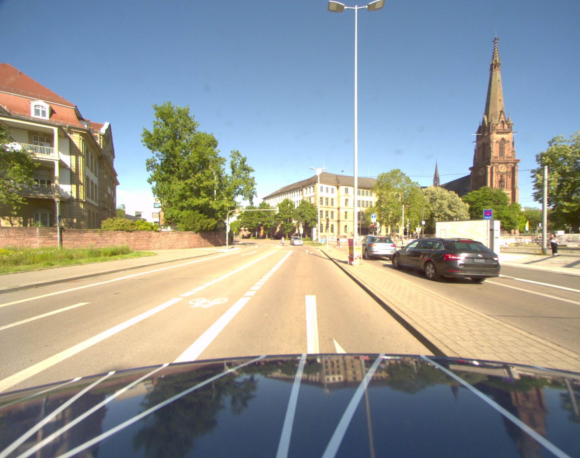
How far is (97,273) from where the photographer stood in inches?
453

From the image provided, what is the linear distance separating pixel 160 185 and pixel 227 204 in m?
11.7

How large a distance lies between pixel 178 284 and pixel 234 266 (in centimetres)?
494

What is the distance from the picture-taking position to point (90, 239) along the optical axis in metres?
22.9

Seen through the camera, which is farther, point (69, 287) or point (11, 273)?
point (11, 273)

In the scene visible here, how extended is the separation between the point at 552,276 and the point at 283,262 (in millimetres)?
12882

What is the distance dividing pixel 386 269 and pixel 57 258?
1819 cm

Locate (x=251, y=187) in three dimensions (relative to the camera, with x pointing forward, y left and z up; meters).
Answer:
(35.68, 5.56, 6.26)

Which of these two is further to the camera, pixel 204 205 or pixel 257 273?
pixel 204 205

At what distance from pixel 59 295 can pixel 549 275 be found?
60.6 feet

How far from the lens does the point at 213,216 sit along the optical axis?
34.3 meters

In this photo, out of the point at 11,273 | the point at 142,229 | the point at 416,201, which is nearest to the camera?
the point at 11,273

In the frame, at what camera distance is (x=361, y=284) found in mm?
7014

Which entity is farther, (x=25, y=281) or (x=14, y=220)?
(x=14, y=220)

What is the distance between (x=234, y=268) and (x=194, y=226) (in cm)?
2099

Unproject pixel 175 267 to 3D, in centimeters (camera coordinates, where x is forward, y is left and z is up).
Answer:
(1433, 686, -234)

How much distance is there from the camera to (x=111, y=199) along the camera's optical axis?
1993 inches

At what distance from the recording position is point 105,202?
140 ft

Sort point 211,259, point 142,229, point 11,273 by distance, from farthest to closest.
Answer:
point 142,229
point 211,259
point 11,273

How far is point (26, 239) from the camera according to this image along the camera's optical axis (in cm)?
2040

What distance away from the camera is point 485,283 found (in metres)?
7.09

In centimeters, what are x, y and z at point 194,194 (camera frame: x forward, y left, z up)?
(3432, 1344, 491)

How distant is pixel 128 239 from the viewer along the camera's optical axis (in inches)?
987
